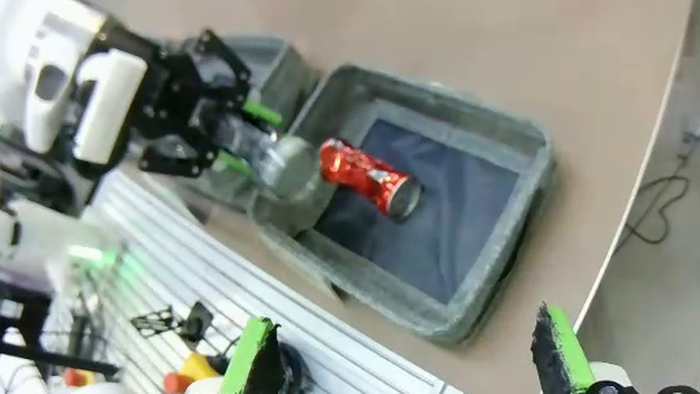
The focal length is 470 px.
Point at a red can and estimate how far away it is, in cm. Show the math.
Pixel: (368, 178)
Endpoints: (359, 193), (377, 159)
Span in the image = √((377 - 359)² + (193 - 159)²) = 38 px
True span ≈ 4.3 cm
Distance = focal length × true span / span in the image = 470 × 4.3 / 38 = 53.2 cm
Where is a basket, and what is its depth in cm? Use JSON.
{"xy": [522, 199], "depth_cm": 41.0}
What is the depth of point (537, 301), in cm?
45.2
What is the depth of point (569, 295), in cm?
44.0
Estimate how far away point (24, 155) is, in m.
2.033
